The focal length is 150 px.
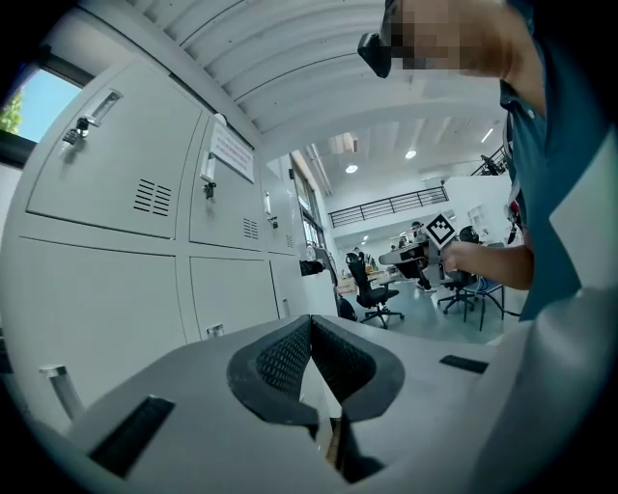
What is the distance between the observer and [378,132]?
413.8 centimetres

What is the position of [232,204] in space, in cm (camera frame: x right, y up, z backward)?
(-22.4, 12.2, -39.4)

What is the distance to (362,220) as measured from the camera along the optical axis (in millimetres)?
6311

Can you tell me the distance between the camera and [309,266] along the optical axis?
869 millimetres

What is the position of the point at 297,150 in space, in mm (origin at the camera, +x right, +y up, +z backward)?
(-305, 2822, -3903)

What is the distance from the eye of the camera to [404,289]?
11.305 ft

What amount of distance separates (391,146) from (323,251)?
5.602 metres

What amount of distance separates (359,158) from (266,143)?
531.8cm

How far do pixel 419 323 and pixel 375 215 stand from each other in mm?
5401

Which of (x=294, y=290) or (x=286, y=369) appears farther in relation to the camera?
(x=294, y=290)

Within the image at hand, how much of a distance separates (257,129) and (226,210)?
5.184ft

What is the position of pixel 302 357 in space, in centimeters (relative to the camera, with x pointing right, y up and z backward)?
(-0.4, -7.9, -8.8)

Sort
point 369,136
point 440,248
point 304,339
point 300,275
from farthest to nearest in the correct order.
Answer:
point 369,136 > point 300,275 > point 440,248 > point 304,339

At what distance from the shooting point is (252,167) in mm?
536

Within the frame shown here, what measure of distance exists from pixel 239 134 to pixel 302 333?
1.718 metres

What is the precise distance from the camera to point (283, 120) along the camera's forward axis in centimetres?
129.5

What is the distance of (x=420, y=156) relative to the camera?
5.070m

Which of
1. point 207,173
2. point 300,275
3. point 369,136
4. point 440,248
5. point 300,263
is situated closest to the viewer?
point 440,248

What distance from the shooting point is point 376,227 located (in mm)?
6191

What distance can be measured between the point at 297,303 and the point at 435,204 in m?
7.944

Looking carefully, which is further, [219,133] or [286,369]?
[219,133]

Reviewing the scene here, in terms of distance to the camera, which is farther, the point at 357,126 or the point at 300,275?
the point at 357,126

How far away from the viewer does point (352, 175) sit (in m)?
6.159
